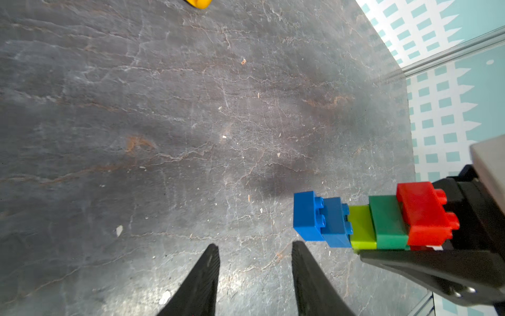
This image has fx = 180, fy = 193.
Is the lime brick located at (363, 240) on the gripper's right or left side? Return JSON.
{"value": "right"}
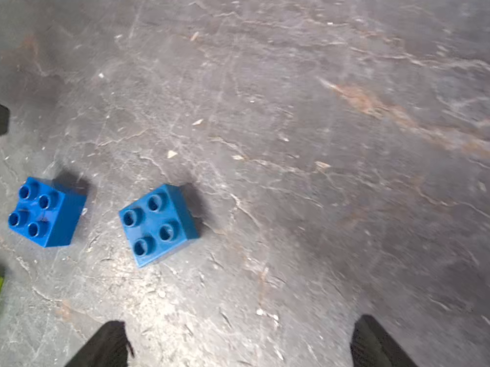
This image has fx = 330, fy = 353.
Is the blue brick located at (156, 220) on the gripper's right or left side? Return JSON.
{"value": "left"}
